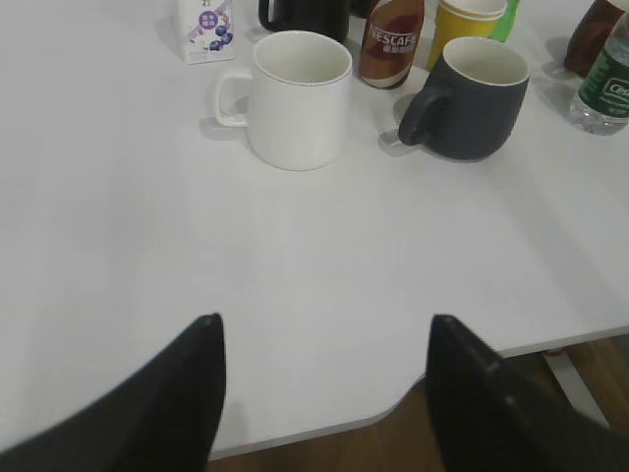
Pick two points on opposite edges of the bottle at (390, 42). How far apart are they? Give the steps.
Actual span ≈ 5.3 cm
Edge pixels: (364, 37), (416, 47)
Span in the image = sqrt((416 - 364)^2 + (47 - 37)^2) = 53 px
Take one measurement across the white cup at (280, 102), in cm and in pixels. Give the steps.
Actual span ≈ 11.3 cm
Edge pixels: (274, 165), (289, 31)
Span in the image = sqrt((289 - 274)^2 + (165 - 31)^2) = 135 px
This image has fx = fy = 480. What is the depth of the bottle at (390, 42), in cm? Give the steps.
Distance = focal length * actual span / span in the image = 480 * 5.3 / 53 = 48.0 cm
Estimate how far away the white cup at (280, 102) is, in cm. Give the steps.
Distance = focal length * actual span / span in the image = 480 * 11.3 / 135 = 40.2 cm
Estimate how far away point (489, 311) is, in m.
0.341
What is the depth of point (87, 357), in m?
0.293
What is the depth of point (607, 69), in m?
0.449
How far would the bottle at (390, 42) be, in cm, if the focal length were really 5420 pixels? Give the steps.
Distance = focal length * actual span / span in the image = 5420 * 5.3 / 53 = 542.0 cm
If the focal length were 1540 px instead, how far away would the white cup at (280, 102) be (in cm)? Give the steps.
Distance = focal length * actual span / span in the image = 1540 * 11.3 / 135 = 128.9 cm
